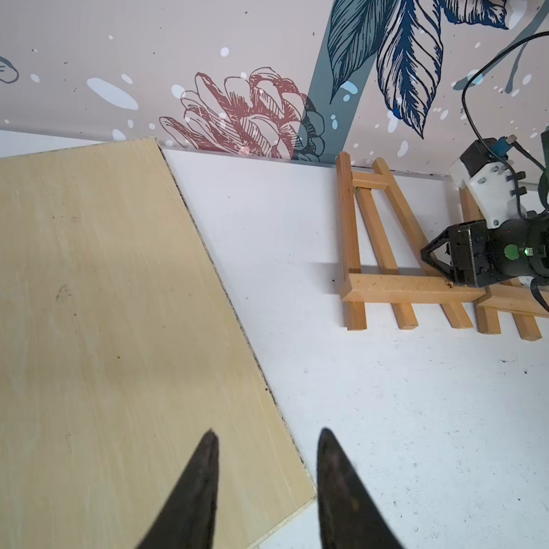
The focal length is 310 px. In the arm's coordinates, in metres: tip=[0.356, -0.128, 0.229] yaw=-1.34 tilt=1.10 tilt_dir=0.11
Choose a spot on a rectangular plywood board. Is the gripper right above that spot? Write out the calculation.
Rectangular plywood board: at (52, 361)
Where the gripper would land: (214, 479)
Error right in the picture: about -0.149 m
Error up in the picture: about 0.082 m
Picture right, in the arm's axes = (cos(yaw), sin(yaw)) = (cos(-1.34), sin(-1.34)) = (0.229, -0.973)
Picture up, in the arm's axes = (-sin(yaw), cos(yaw)) = (0.973, 0.229)
Move = error right * picture right + error up * picture up = -0.149 * (0.229, -0.973) + 0.082 * (0.973, 0.229) = (0.046, 0.164) m
New position = tip + move = (0.356, -0.128) + (0.046, 0.164) = (0.402, 0.036) m
Distance to move = sqrt(0.046^2 + 0.164^2) = 0.170 m
Lined up (within 0.02 m)? 0.170 >= 0.02, so no
